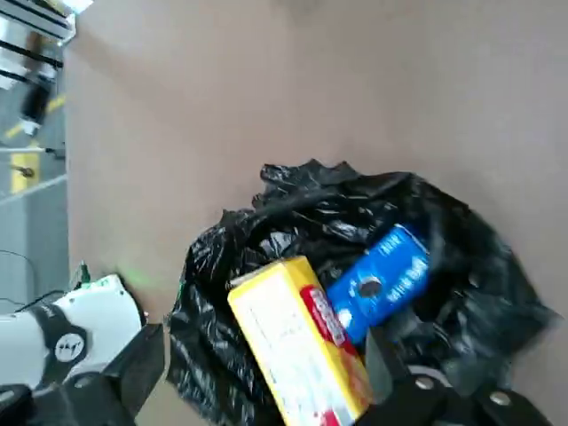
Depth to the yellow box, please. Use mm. 321 millimetres
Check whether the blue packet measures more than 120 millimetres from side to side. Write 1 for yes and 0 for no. 0
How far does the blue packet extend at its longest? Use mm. 106 millimetres
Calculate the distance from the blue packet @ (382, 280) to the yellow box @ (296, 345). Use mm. 100 millimetres
